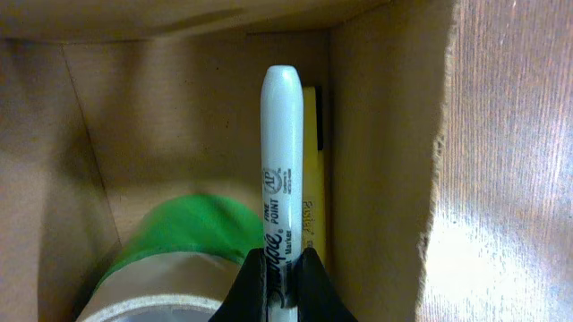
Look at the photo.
**What's the length of the vector from the spot at pixel [534, 59] to the spot at pixel [316, 52]? [cm]**
~13.0 centimetres

**Of the spot at pixel [453, 282] and the spot at pixel [316, 52], is the latter farther from the camera?**
Nope

**Which is nearest the camera out of the spot at pixel [469, 110] and the spot at pixel [220, 29]?**
The spot at pixel [220, 29]

**which one closer to camera, the spot at pixel [534, 59] or the spot at pixel [520, 219]?**
The spot at pixel [534, 59]

**depth from camera for the spot at pixel [543, 154]
[cm]**
~19.0 centimetres

**Estimate the distance that separates the spot at pixel [543, 154] and the spot at pixel [453, 282]. [cm]**
~10.9 centimetres

